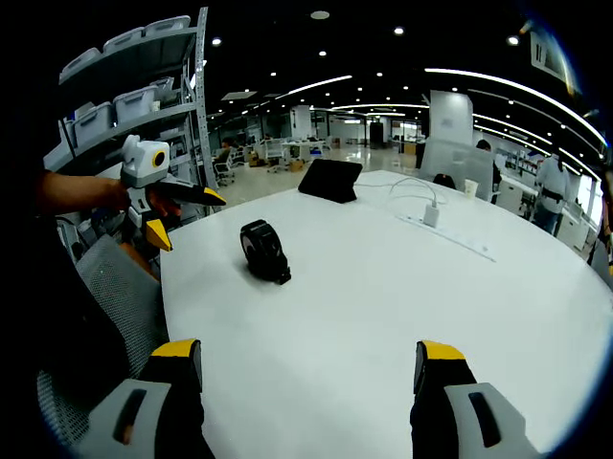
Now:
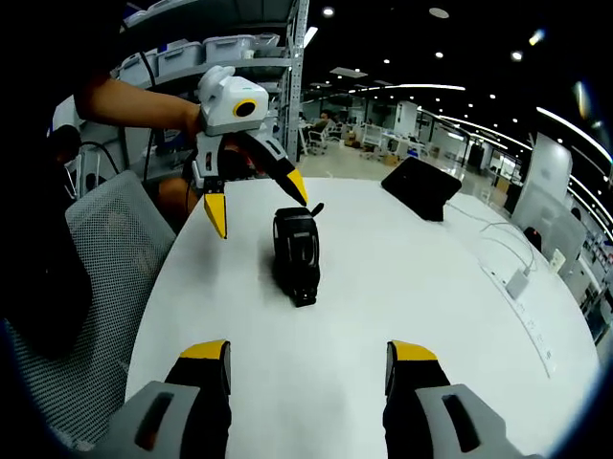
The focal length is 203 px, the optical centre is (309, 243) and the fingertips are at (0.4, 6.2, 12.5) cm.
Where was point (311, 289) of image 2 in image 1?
[284, 269]
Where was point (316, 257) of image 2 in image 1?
[280, 249]
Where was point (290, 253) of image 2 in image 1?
[264, 250]
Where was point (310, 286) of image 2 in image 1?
[284, 267]
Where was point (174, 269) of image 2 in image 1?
[173, 300]
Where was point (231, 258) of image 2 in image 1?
[214, 275]
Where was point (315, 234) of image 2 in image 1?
[274, 233]
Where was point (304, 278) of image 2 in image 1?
[278, 263]
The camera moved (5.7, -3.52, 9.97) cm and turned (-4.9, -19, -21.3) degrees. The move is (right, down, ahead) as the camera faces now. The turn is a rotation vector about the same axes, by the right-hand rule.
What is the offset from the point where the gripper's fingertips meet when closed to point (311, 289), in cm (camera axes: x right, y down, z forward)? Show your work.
Same point in image 1: (284, 269)
Lens distortion: small
Corrected for the turn = (284, 269) rotated by (4.9, 19, 21.3) degrees = (346, 254)
Parallax in x = 346 - 311 = 35 px
Pixels from centre = 346 - 309 = 37 px
Depth = (focal length * move right - pixels from centre * move ahead) / parallax = (203 * 5.7 - 37 * 9.97) / 35 = (1157.1 - 368.89) / 35 = 788.21 / 35 = 22.5 cm
Right of the camera = (x - centre x) * depth / focal length = (311 - 309) * 22.5 / 203 = 0.2 cm
Down from the camera = (y - centre y) * depth / focal length = (289 - 243) * 22.5 / 203 = 5.1 cm
Offset = (right, down, depth) - fingertips = (0.2, 5.1, 22.5) - (0.4, 6.2, 12.5) = (-0.2, -1.1, 10.0) cm
Between the fingers? no
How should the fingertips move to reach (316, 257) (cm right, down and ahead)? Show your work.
Same point in image 1: (280, 249)
Lens distortion: small
Corrected for the turn = (280, 249) rotated by (4.9, 19, 21.3) degrees = (350, 233)
Parallax in x = 350 - 316 = 34 px
Pixels from centre = 350 - 309 = 41 px
Depth = (focal length * move right - pixels from centre * move ahead) / parallax = (203 * 5.7 - 41 * 9.97) / 34 = (1157.1 - 408.77) / 34 = 748.33 / 34 = 22.0 cm
Right of the camera = (x - centre x) * depth / focal length = (316 - 309) * 22.0 / 203 = 0.8 cm
Down from the camera = (y - centre y) * depth / focal length = (257 - 243) * 22.0 / 203 = 1.5 cm
Offset = (right, down, depth) - fingertips = (0.8, 1.5, 22.0) - (0.4, 6.2, 12.5) = (0.4, -4.7, 9.5) cm
Between the fingers? no
